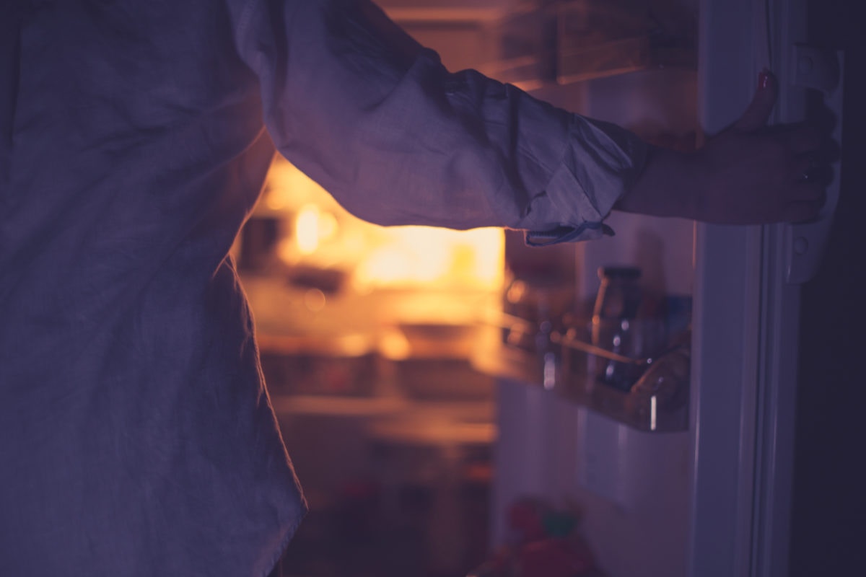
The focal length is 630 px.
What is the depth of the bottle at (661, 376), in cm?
72.5
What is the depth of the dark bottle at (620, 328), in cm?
83.9
